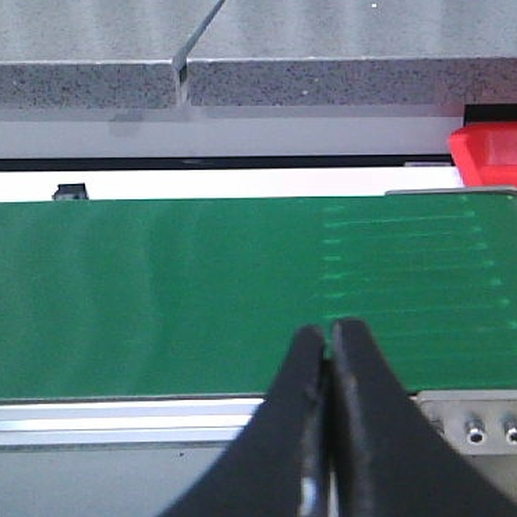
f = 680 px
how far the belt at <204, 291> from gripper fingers It's 201 millimeters.
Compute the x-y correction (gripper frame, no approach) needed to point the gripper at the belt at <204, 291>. Shift 58 millimeters left and 80 millimeters down.
